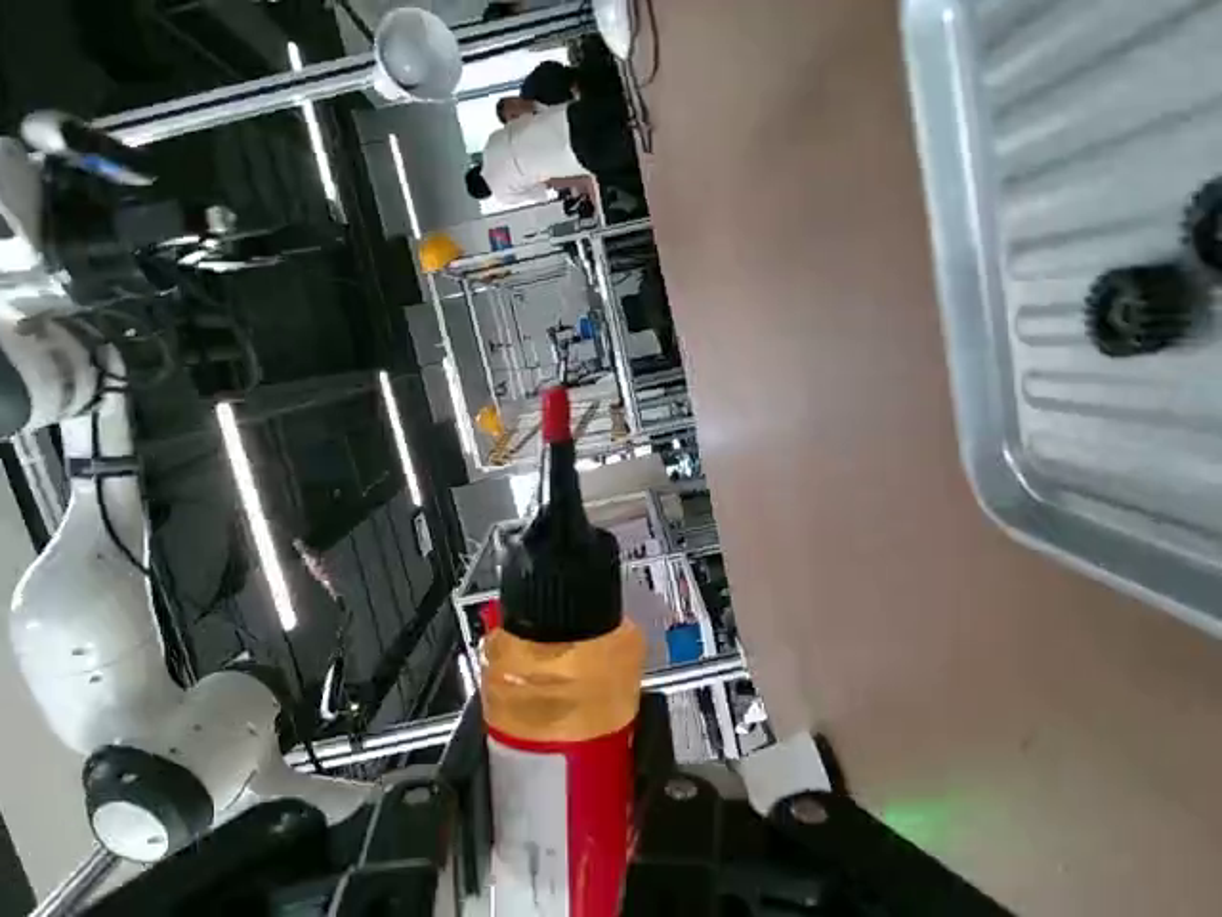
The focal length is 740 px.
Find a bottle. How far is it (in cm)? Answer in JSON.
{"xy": [562, 658], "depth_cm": 12.2}
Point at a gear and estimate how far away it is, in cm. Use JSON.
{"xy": [1138, 306], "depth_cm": 16.8}
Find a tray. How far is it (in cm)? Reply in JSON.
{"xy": [1066, 115], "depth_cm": 19.1}
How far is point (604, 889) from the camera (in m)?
0.127
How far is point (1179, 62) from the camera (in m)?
0.155
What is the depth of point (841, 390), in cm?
44.2
